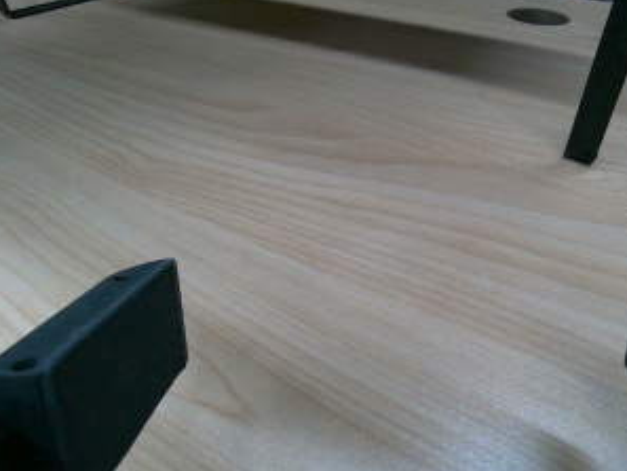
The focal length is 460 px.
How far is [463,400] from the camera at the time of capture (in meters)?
0.149

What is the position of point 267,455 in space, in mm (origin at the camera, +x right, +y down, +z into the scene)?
(-14, 67, 140)

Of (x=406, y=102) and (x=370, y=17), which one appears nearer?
(x=406, y=102)

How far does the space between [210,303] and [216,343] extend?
0.068 ft

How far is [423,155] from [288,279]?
122 mm

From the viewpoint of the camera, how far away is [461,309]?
0.178m

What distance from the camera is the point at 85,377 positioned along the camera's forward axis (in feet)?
0.218

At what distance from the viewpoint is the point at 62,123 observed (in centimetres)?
31.7

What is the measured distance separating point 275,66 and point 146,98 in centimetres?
10.4

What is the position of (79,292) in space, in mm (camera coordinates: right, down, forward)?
(-96, 24, 200)

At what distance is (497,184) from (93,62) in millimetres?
340

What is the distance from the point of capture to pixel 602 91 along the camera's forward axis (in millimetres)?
224

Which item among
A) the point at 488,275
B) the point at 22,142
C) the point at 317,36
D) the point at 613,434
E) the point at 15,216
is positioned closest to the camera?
the point at 613,434

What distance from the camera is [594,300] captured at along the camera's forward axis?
17.6cm

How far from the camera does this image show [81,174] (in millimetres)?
269

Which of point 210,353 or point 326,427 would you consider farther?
point 210,353

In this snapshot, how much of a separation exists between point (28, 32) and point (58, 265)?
35.4 centimetres

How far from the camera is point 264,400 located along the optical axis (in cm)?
15.5

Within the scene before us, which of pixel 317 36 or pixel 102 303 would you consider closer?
pixel 102 303

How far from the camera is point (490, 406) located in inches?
5.75

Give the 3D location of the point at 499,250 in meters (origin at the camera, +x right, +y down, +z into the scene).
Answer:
(0.085, 0.007, 0.202)

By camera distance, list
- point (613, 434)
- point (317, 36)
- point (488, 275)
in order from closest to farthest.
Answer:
point (613, 434), point (488, 275), point (317, 36)

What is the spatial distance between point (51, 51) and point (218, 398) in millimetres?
389
